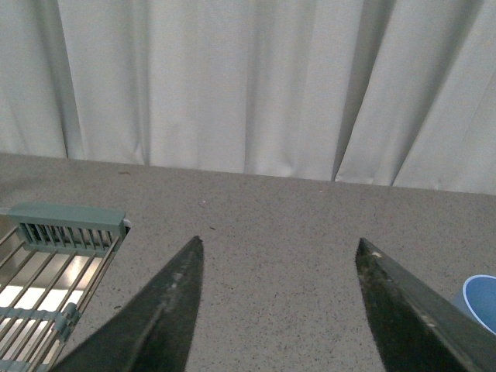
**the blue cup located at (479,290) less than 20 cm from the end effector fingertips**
No.

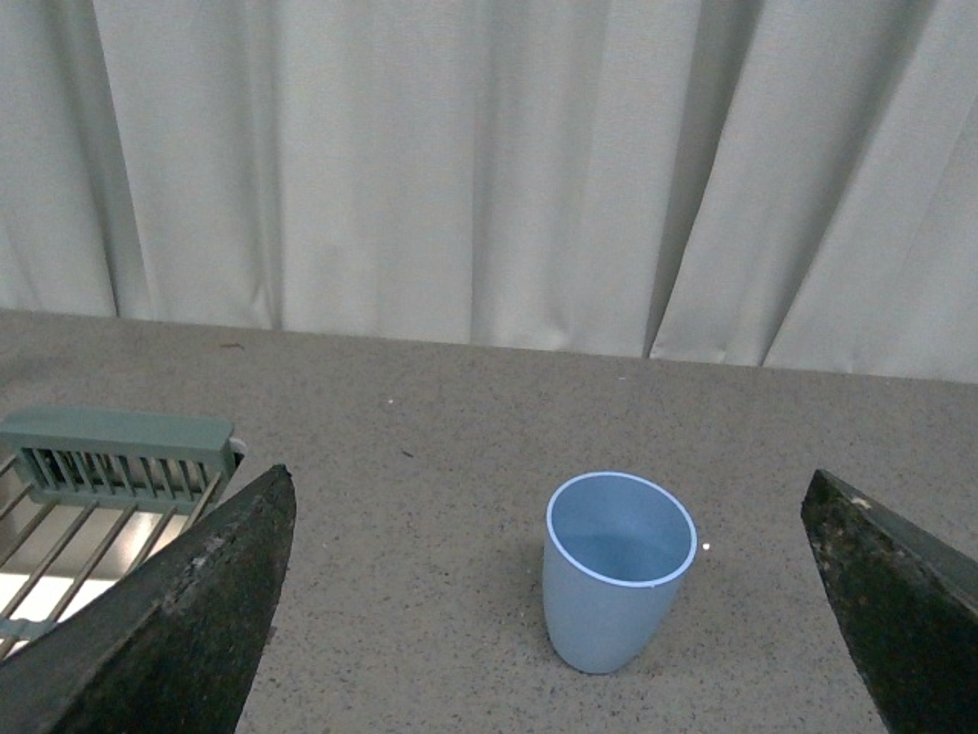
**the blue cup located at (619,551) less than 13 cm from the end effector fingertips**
No.

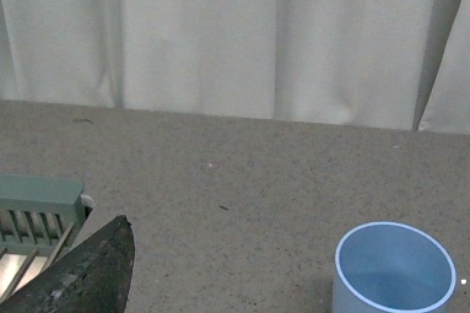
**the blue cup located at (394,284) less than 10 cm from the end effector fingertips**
No.

